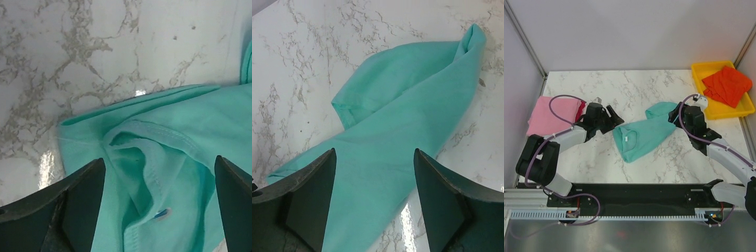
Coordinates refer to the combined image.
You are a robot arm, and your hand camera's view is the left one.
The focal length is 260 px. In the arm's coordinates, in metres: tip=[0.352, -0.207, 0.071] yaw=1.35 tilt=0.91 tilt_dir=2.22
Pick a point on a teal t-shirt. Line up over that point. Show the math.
Teal t-shirt: at (237, 125)
Spot straight below the gripper: (120, 148)
Offset right in the picture ≈ 0.132 m
Offset up in the picture ≈ 0.000 m
Picture right, in the arm's axes = (cos(yaw), sin(yaw)) = (cos(1.35), sin(1.35)) = (0.219, 0.976)
Picture up, in the arm's axes = (-sin(yaw), cos(yaw)) = (-0.976, 0.219)
Move = offset right × picture right + offset up × picture up = 0.132 × (0.219, 0.976) + 0.000 × (-0.976, 0.219) = (0.029, 0.129) m
Goal = tip + move = (0.352, -0.207) + (0.029, 0.129) = (0.381, -0.078) m
Length of the move = √(0.029² + 0.129²) = 0.132 m
Lined up already (within 0.02 m)? 0.132 ≥ 0.02, so no
